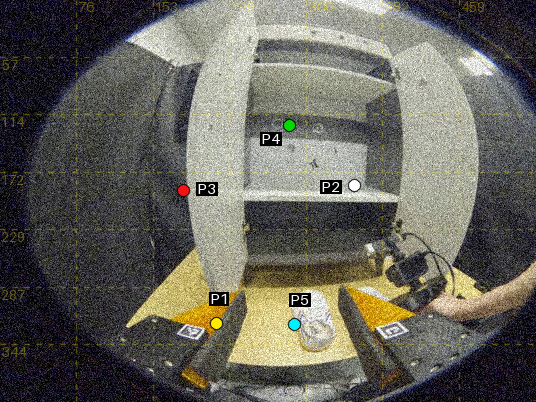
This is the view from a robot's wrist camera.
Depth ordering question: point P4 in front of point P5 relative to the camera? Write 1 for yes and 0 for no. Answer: 0
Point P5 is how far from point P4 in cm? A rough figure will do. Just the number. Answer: 76
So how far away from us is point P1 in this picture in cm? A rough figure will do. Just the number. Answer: 9
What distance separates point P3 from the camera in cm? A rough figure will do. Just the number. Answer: 78
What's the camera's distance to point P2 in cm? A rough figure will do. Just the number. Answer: 69
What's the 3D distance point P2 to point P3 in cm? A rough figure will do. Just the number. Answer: 77
